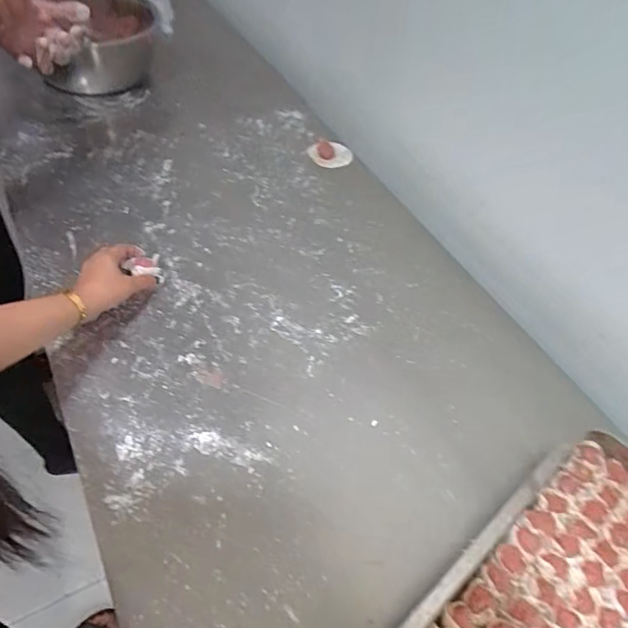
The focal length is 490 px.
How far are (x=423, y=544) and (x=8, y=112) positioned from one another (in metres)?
1.00

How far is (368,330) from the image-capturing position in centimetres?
67.7

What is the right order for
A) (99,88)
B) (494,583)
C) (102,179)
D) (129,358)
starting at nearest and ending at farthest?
(494,583) < (129,358) < (102,179) < (99,88)

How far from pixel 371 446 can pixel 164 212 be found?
495 millimetres

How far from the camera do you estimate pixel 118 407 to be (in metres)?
0.56

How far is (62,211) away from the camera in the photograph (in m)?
0.76

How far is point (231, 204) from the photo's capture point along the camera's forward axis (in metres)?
0.83

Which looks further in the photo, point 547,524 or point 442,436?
point 442,436

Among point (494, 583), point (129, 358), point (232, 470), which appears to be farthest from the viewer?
point (129, 358)

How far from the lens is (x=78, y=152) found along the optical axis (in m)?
0.86

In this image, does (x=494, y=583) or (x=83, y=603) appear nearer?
(x=494, y=583)

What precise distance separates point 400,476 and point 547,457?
0.17 m

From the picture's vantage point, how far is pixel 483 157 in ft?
3.92

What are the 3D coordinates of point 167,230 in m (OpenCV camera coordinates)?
(-0.231, -0.131, 0.764)

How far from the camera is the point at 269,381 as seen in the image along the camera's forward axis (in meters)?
0.61

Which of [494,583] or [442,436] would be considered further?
[442,436]

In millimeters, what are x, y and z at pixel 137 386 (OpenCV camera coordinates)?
(-213, 87, 586)

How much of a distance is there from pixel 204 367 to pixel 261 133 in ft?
1.81

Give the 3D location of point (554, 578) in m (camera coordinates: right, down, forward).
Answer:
(0.231, 0.255, 0.467)

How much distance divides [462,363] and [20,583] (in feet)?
3.51

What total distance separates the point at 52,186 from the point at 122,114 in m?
0.25

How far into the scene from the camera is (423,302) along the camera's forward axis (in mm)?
724

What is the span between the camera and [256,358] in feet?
2.07
